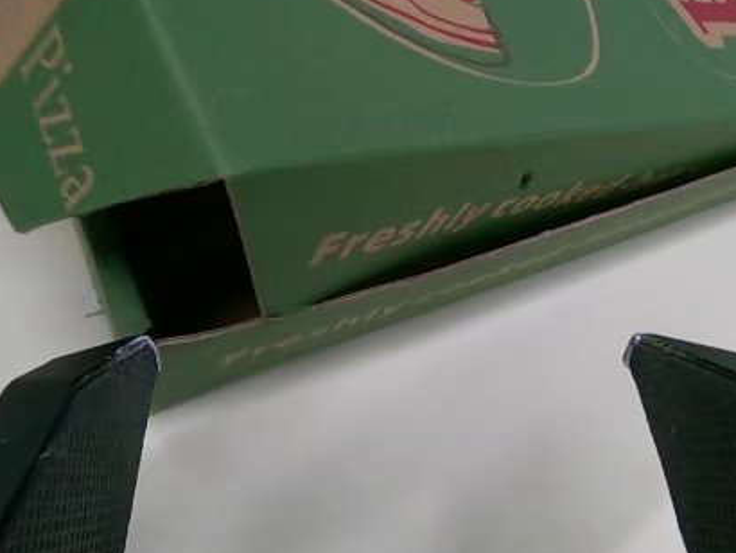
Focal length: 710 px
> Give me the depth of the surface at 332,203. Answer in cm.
approximately 11 centimeters
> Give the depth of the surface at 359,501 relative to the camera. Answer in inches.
approximately 7 inches
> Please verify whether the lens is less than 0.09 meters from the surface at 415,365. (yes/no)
no
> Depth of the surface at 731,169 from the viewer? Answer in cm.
approximately 19 centimeters
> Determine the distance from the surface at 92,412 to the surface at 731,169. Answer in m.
approximately 0.17 meters
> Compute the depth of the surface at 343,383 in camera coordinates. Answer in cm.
approximately 18 centimeters
